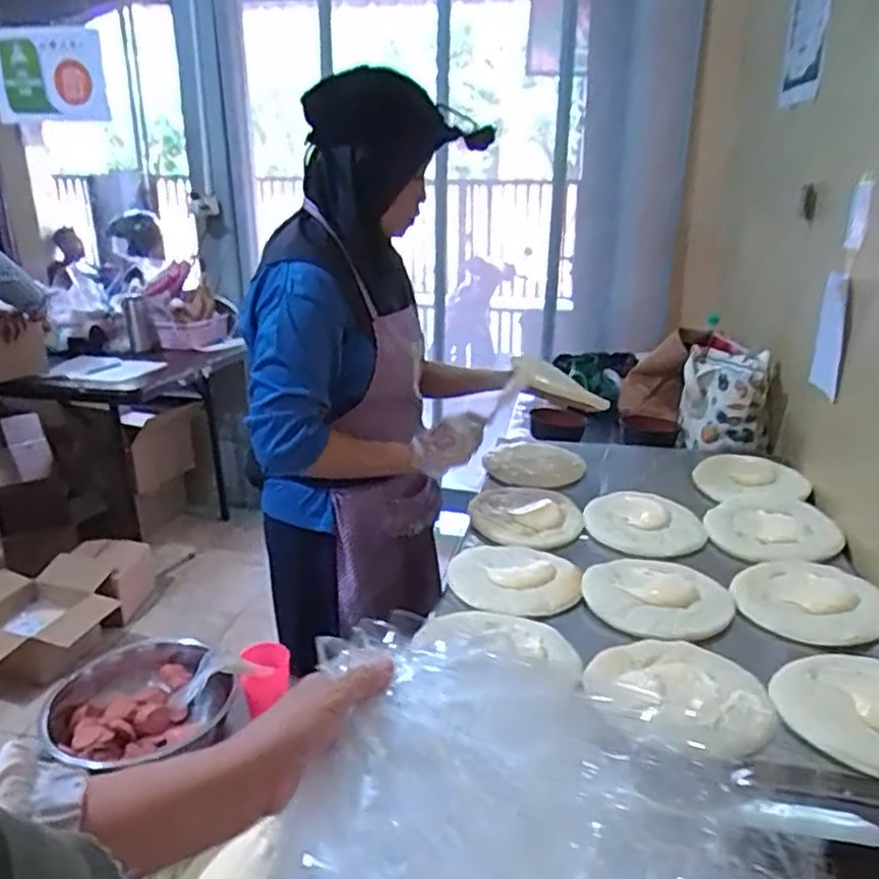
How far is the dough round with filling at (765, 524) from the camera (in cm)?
122.3
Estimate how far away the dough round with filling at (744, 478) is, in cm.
141.2
